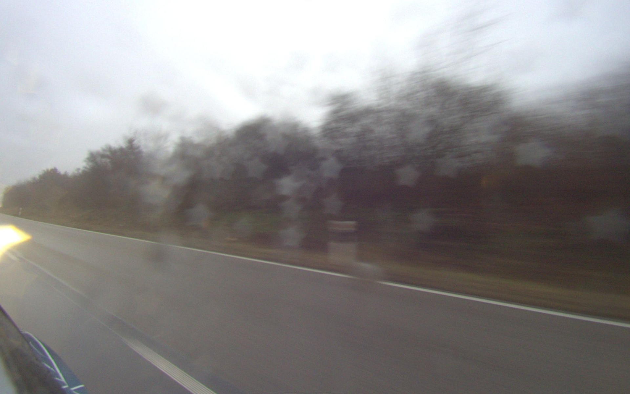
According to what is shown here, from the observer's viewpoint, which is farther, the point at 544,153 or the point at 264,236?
the point at 264,236

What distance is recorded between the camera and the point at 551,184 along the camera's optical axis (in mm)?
8720

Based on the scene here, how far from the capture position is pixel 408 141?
38.7ft

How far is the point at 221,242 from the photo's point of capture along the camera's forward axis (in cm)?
1268

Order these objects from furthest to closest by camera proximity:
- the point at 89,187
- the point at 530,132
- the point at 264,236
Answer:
the point at 89,187 > the point at 264,236 > the point at 530,132

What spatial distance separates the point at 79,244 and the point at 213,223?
573cm

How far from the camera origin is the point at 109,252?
33.5 feet

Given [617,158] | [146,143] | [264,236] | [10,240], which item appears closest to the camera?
[617,158]

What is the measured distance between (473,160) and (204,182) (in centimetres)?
1530

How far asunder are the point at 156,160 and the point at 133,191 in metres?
3.93

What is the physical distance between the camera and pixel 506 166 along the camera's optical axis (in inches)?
358

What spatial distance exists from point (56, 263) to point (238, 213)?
27.7ft

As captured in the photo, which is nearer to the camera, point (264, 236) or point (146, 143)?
point (264, 236)

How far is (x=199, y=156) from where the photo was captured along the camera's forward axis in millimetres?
22681

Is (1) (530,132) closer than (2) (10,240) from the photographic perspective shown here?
Yes

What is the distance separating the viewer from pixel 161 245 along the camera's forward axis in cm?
1137

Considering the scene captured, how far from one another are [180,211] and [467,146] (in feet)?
55.3

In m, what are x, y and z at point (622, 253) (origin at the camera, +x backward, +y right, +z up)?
(-6.39, 6.10, -1.09)

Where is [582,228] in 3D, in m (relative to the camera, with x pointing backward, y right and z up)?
(-7.25, 6.02, -0.71)

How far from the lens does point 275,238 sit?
12478 millimetres

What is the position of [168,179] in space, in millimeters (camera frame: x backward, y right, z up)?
(-22902, -9928, 1089)

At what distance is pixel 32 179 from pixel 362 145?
230ft

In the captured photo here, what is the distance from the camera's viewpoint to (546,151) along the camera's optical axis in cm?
838
